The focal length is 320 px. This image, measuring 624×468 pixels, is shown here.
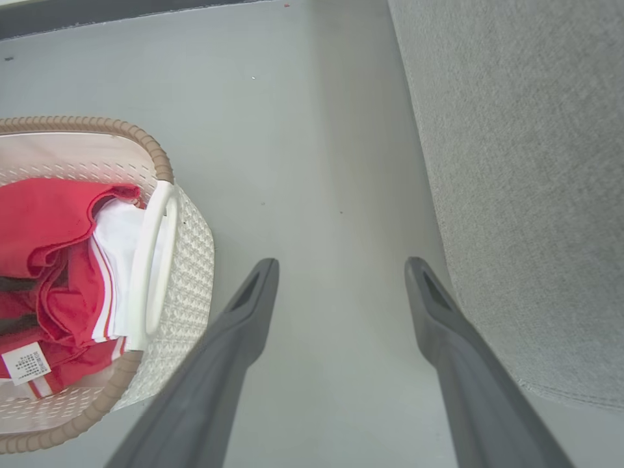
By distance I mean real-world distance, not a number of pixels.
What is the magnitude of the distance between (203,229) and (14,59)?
0.472 m

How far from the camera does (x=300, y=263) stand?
13.88 inches

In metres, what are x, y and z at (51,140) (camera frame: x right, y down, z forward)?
(-0.210, -0.075, 0.278)

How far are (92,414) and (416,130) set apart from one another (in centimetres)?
40.2

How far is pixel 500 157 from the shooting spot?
143 millimetres

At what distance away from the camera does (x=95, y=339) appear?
29.1 centimetres

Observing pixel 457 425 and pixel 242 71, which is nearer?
pixel 457 425

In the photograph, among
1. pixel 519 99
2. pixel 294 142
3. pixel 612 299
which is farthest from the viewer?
pixel 294 142

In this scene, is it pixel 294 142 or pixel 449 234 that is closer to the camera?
pixel 449 234

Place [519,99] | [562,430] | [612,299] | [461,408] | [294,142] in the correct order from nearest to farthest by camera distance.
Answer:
[461,408] → [612,299] → [519,99] → [562,430] → [294,142]

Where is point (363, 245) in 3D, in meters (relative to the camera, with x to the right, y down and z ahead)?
(0.058, 0.012, 0.350)

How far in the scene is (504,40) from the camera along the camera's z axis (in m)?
0.134

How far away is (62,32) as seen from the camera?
0.529 meters

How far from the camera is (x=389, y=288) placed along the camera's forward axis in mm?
330

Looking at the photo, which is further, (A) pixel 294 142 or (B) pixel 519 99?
(A) pixel 294 142

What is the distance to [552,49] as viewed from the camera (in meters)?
0.108

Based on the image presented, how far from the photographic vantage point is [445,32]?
0.194 meters

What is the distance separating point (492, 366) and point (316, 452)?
0.287 m

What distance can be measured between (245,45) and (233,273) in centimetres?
33.1

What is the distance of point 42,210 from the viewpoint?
29.6 cm

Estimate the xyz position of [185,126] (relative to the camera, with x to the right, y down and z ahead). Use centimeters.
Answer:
(-16.0, -13.7, 43.5)

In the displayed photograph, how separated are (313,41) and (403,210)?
28.4 centimetres

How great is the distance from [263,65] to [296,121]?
0.104m
